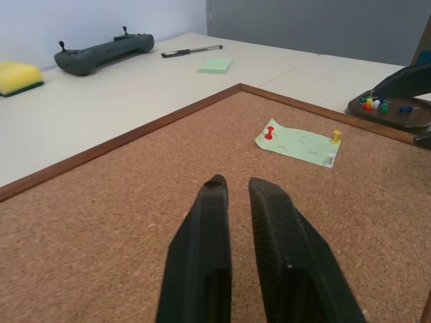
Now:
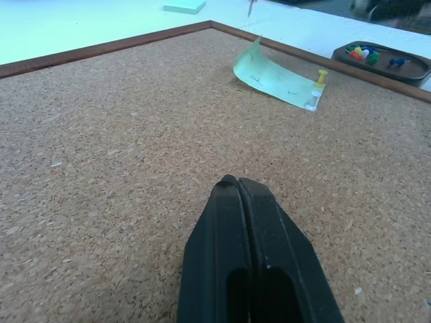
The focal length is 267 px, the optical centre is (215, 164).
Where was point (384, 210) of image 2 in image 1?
[386, 252]
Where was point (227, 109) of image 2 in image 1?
[263, 171]
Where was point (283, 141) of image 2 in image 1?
[307, 197]
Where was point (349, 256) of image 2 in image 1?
[359, 287]
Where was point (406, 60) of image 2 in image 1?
[414, 107]
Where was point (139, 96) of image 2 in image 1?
[196, 165]
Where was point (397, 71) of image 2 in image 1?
[405, 120]
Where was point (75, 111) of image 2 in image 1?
[153, 181]
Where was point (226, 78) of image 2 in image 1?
[259, 141]
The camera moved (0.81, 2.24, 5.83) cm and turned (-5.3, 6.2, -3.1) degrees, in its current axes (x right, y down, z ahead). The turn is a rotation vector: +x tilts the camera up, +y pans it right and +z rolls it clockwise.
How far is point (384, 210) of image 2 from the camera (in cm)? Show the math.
Same point in image 1: (386, 252)
Lens distortion: small
Without the rotation = (386, 252) rotated by (5.3, -6.2, 3.1) degrees = (340, 229)
Shift in x = 340 - 384 = -44 px
Pixels from centre = 340 - 215 = 125 px
Depth = (focal length × move right - pixels from centre × move ahead) / shift = (267 × 0.81 - 125 × 5.83) / (-44) = (216.27 - 728.75) / (-44) = -512.48 / (-44) = 11.6 cm
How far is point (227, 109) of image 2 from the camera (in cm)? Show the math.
Same point in image 1: (263, 171)
Lens distortion: small
Without the rotation = (263, 171) rotated by (5.3, -6.2, 3.1) degrees = (234, 148)
Shift in y = 148 - 109 = 39 px
Pixels from centre = 148 - 164 = -16 px
Depth = (focal length × move down - pixels from centre × move ahead) / shift = (267 × 2.24 - (-16) × 5.83) / 39 = (598.08 - (-93.28)) / 39 = 691.36 / 39 = 17.7 cm
